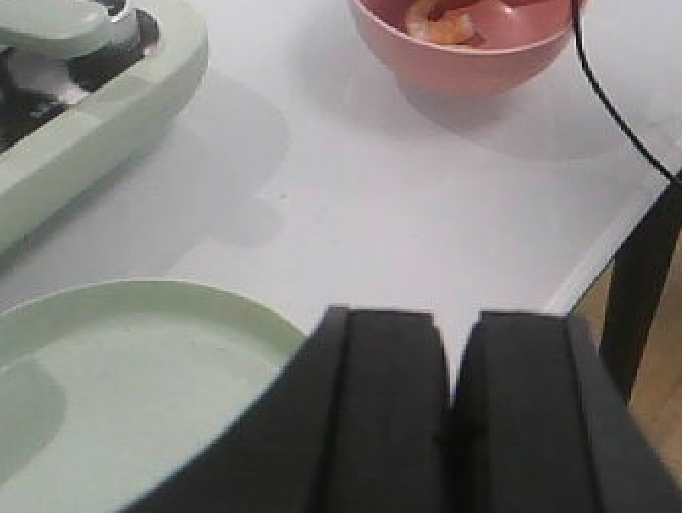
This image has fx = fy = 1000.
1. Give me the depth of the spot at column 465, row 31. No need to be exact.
56 cm.
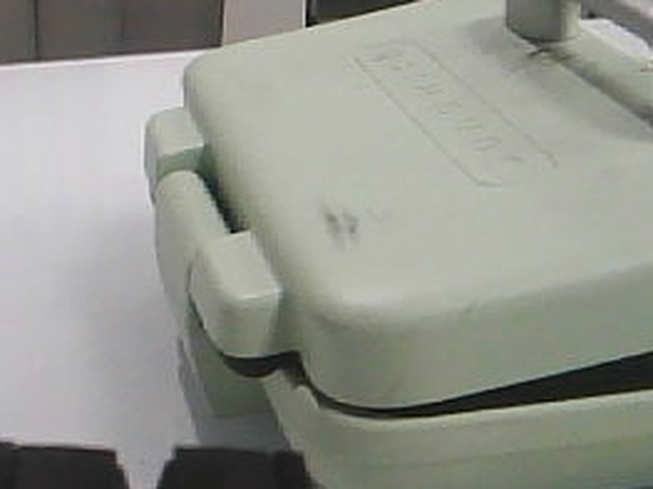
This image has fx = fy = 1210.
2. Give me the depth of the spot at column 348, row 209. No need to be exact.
39 cm.
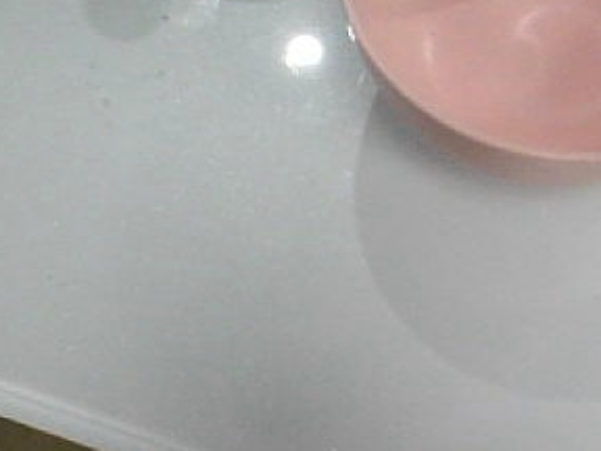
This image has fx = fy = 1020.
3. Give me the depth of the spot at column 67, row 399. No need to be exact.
32 cm.
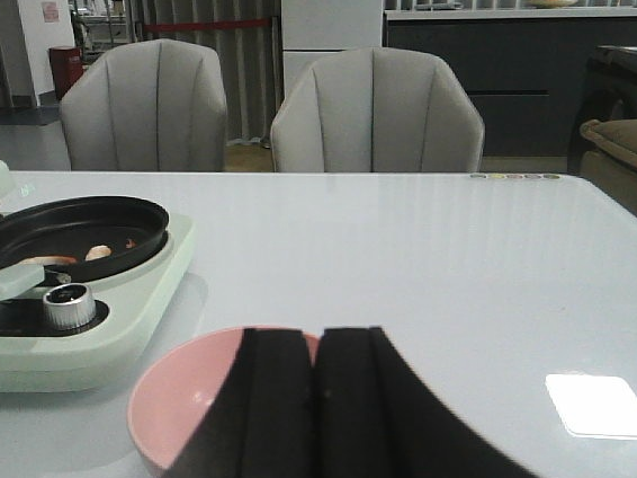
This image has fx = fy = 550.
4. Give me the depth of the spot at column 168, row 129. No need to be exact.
164 cm.
